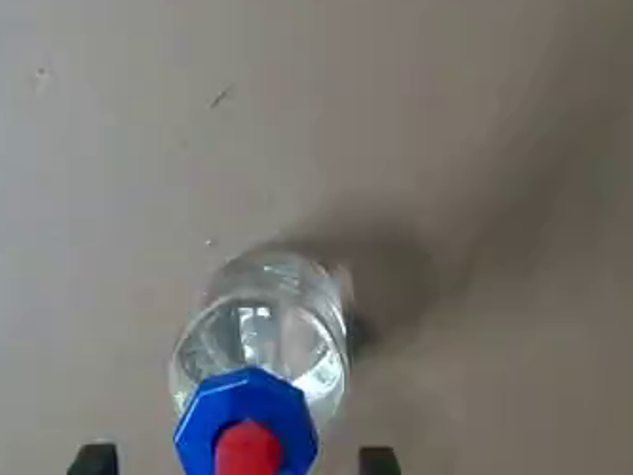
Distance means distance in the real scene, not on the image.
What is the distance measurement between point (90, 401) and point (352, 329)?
0.111 metres

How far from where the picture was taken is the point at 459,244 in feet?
0.929

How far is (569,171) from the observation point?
27.7 centimetres

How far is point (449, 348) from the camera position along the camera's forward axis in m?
0.292

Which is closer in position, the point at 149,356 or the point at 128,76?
the point at 128,76

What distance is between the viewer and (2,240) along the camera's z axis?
281 millimetres

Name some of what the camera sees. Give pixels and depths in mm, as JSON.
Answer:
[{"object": "red-topped dropper bottle", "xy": [265, 331], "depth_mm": 220}]

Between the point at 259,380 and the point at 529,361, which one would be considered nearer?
the point at 259,380

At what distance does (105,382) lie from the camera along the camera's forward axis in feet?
0.967

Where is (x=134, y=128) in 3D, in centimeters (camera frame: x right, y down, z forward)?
(-6.9, -4.1, 27.2)

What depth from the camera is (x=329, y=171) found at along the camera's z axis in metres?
0.276

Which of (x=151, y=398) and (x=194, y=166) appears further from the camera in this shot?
(x=151, y=398)

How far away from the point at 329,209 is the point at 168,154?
64mm

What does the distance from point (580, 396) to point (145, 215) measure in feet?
0.607

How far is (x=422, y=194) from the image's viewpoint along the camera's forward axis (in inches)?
10.97

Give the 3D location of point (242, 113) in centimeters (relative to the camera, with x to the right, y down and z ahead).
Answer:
(-2.8, -4.6, 27.1)

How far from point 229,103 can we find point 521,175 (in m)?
0.112

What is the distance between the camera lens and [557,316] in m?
0.290
